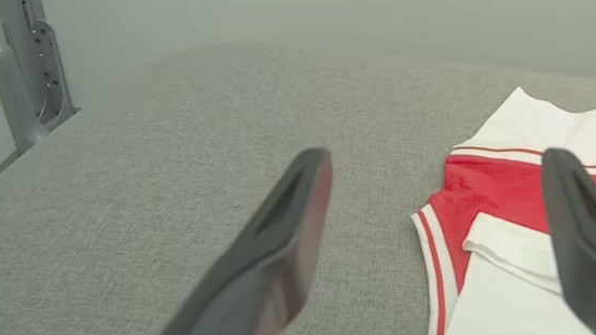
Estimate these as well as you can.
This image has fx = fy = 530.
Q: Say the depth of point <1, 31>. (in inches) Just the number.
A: 33.7
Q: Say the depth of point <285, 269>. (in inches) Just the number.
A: 3.3
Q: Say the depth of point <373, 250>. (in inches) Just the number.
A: 11.5
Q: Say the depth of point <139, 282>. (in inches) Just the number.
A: 11.5
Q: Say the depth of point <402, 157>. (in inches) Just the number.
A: 14.3
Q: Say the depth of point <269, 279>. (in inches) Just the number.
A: 3.2
